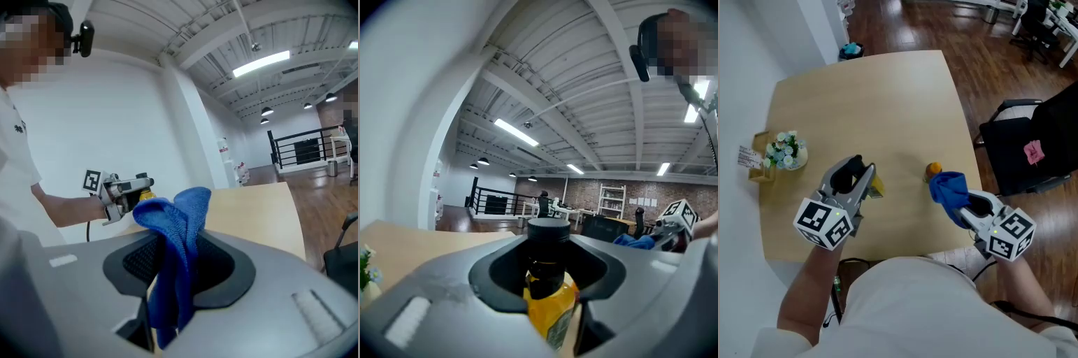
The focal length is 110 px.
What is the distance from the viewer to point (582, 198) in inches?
194.99

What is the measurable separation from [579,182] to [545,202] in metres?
2.829

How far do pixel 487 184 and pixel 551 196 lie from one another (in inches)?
142.33

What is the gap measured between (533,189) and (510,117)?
4.111 meters

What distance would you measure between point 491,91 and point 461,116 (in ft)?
4.765

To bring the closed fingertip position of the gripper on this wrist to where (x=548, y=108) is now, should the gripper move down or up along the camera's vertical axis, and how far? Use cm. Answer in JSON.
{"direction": "up", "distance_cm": 129.6}

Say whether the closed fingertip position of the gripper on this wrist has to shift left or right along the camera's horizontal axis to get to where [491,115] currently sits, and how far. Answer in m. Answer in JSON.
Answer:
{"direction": "left", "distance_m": 1.373}

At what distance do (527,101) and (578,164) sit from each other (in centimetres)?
377.2

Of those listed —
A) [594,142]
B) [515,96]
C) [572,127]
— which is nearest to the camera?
[515,96]

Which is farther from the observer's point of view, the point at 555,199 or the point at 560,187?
the point at 560,187

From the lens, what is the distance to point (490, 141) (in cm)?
444.8

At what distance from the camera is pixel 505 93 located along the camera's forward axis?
5.973ft

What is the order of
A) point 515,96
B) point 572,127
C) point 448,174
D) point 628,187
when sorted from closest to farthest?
point 515,96 < point 572,127 < point 628,187 < point 448,174

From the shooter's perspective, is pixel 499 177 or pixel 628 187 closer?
pixel 628 187

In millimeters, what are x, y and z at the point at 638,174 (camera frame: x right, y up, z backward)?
(4207, 217, -3465)

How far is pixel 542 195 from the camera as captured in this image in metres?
3.188

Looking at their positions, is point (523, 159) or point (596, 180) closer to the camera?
point (596, 180)

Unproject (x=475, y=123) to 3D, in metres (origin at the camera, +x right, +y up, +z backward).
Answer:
(-2.069, 1.798, -2.902)

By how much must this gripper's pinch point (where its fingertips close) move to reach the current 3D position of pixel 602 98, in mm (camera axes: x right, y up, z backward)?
(1154, 1566, -1397)

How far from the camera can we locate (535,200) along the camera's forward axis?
13.065 ft

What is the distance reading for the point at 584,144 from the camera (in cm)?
295.5

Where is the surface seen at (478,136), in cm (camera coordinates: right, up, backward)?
(-264.3, 185.2, -409.7)

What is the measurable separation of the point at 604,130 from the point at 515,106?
2.320 metres

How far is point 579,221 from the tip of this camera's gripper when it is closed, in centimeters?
554.8

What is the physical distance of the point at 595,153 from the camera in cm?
365.8

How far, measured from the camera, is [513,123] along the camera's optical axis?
9.578ft

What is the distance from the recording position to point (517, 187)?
6469 mm
